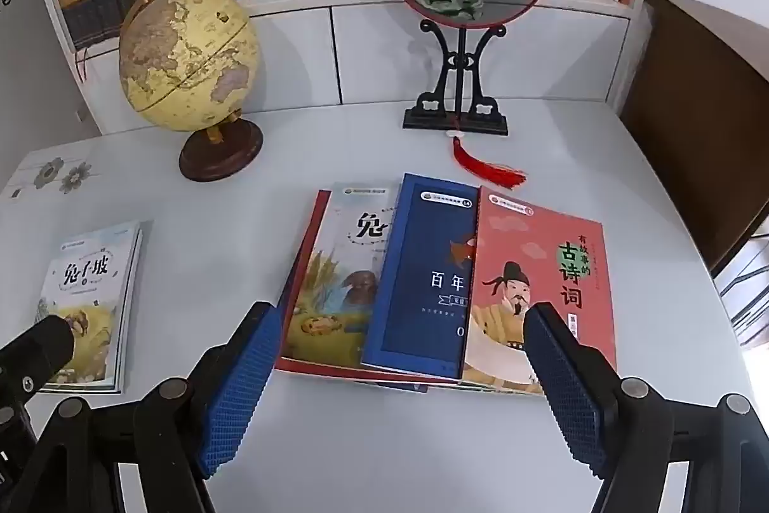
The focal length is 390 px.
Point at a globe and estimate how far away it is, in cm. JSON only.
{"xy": [188, 51], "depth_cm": 35.4}
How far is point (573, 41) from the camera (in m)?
0.549
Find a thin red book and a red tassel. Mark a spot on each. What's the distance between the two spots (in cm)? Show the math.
Thin red book: at (533, 255), depth: about 39.1 cm
Red tassel: at (498, 175), depth: about 49.7 cm
Offset in the image plane: about 9.2 cm
Depth offset = 49.7 - 39.1 = 10.6 cm
Straight-line distance = sqrt(offset in the image plane^2 + depth offset^2) = sqrt(9.2^2 + 10.6^2) = 14.0 cm
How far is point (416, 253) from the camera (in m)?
0.377
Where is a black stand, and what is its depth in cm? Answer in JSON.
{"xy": [434, 117], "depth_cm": 56.6}
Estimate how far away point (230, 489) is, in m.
0.249
